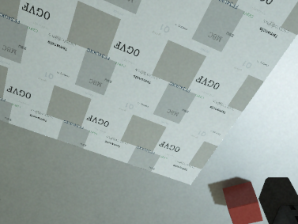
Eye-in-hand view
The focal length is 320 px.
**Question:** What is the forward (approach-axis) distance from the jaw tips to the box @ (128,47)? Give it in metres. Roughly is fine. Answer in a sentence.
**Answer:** Along the gripper's pointing direction, the box @ (128,47) lies ahead of the fingertips by 0.17 metres.

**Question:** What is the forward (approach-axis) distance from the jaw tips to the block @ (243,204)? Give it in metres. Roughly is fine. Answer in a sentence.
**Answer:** Along the gripper's pointing direction, the block @ (243,204) lies ahead of the fingertips by 0.15 metres.

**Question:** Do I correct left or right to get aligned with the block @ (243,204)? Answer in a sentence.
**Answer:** The block @ (243,204) lies to the gripper's right.

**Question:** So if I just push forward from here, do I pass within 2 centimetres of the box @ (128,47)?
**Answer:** yes

